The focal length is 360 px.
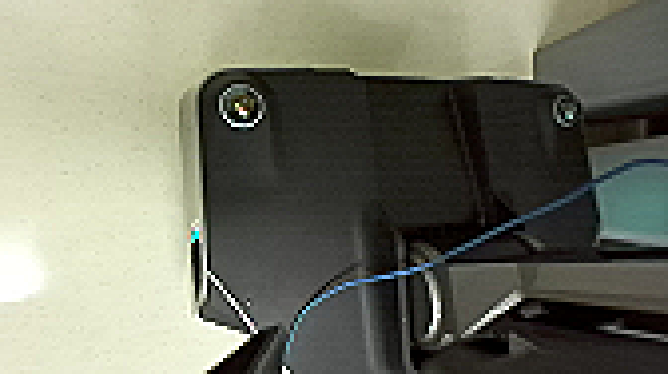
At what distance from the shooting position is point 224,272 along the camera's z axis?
416mm

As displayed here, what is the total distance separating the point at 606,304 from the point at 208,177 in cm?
39.4

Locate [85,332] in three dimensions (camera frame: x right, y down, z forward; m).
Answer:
(-0.434, 0.254, 0.630)

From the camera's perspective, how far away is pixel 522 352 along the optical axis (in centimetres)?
25.8

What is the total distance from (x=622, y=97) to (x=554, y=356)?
795 mm

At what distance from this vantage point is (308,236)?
0.44m

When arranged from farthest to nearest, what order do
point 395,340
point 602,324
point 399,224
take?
point 399,224, point 395,340, point 602,324

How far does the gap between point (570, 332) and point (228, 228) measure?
13.40 inches

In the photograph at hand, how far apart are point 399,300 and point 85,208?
0.57m

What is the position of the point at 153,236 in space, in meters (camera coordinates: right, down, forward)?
(-0.334, 0.091, 0.667)

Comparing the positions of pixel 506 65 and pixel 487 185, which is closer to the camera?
pixel 487 185

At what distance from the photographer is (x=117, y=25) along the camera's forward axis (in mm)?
659

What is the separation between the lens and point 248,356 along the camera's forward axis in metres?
0.11

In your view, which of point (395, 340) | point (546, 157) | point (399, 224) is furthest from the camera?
point (546, 157)

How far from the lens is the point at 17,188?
24.02 inches

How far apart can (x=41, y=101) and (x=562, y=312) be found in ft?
2.64

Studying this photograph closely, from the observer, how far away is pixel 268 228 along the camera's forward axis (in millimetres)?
435

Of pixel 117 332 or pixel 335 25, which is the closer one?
pixel 117 332

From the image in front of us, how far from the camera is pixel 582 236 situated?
1.978 ft

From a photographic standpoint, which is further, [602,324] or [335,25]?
[335,25]

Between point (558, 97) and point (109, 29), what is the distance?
0.80 metres

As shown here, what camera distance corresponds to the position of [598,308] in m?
0.27

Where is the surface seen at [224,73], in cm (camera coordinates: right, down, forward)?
(-13.3, -13.9, 44.0)
